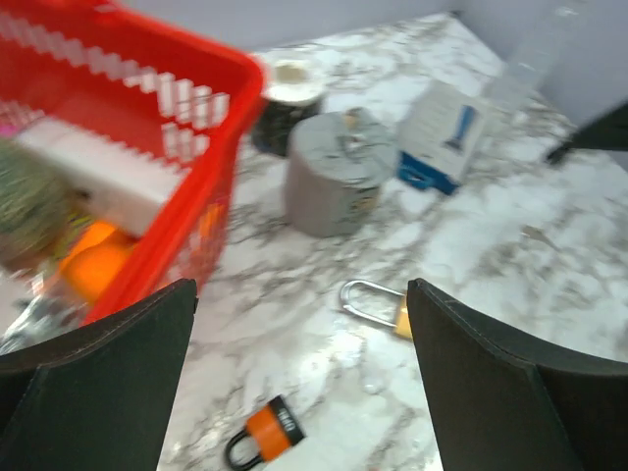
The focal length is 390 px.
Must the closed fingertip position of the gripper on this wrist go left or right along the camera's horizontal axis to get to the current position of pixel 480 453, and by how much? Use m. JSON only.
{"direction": "right", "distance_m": 0.043}

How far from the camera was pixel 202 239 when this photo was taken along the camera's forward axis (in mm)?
318

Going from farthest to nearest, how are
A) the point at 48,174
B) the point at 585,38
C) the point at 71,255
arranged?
the point at 585,38 > the point at 71,255 > the point at 48,174

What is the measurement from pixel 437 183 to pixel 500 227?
4.33 inches

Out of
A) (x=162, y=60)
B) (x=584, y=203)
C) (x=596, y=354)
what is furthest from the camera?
(x=584, y=203)

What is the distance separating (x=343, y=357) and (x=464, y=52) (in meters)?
0.66

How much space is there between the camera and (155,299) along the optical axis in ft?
0.39

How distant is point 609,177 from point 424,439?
1.799 ft

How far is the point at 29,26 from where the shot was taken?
301 millimetres

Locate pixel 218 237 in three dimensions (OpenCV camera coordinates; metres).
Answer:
(-0.098, -0.002, 0.382)

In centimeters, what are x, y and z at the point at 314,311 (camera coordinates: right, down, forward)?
(-0.2, 8.1, 43.8)

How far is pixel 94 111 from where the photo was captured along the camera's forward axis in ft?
1.15

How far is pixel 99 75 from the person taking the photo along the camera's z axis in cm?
31.7

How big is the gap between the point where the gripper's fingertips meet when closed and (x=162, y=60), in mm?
233

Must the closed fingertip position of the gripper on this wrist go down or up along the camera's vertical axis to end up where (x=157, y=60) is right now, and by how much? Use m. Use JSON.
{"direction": "up", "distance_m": 0.154}

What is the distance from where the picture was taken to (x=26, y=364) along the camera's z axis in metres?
0.07

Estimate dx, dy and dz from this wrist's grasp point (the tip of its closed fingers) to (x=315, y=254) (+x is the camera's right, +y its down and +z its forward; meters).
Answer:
(0.005, -0.001, 0.326)

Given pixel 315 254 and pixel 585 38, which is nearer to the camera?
pixel 315 254

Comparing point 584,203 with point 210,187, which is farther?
point 584,203

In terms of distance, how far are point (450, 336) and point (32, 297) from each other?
0.34 metres

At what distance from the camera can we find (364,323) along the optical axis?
44.0cm

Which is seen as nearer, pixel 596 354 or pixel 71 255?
pixel 71 255

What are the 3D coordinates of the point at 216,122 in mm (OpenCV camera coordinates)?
(-82, -97, 315)

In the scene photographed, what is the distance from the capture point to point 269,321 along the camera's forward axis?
1.392ft

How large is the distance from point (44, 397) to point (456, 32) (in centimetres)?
92.0

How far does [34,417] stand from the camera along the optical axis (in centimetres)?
6.6

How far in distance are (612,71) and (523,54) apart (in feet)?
0.61
